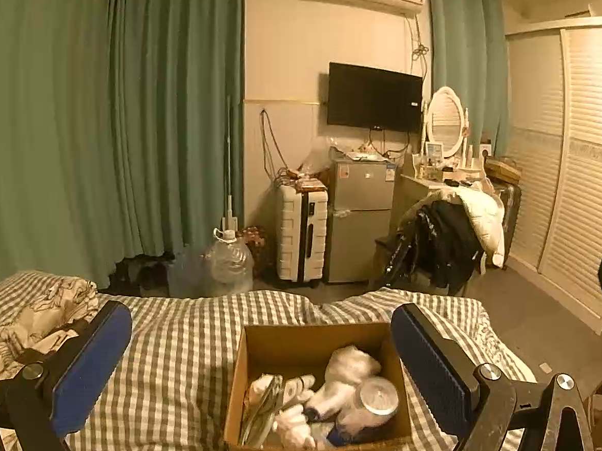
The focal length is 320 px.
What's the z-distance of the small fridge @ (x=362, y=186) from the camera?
185.6 centimeters
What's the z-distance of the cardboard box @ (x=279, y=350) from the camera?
45.5 centimeters
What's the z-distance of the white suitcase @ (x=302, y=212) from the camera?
181.5 centimeters
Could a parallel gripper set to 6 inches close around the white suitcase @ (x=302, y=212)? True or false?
False
